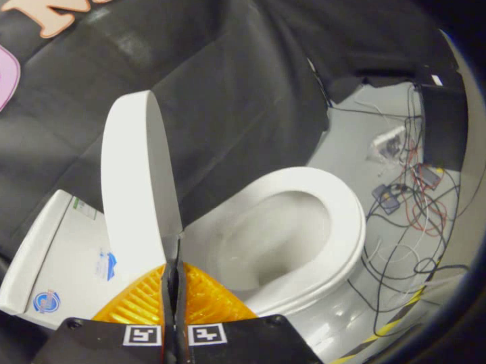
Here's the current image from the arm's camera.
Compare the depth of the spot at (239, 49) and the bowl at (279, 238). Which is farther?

spot at (239, 49)

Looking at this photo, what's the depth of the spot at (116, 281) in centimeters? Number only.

32.1

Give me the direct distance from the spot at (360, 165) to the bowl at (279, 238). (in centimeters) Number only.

54.4

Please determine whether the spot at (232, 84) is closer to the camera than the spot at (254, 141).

Yes

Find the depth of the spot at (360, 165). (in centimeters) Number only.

80.7

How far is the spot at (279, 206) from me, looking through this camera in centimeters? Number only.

48.8

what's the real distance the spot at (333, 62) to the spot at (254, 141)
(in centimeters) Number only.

78.2

